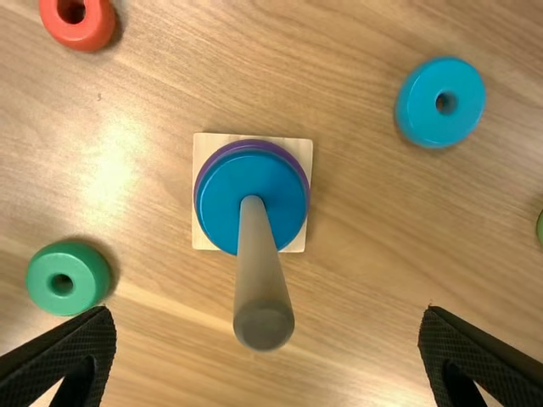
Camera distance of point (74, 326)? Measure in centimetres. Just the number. 7.9
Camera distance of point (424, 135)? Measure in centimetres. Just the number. 23.4
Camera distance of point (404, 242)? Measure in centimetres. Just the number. 27.2
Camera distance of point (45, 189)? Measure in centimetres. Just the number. 24.4
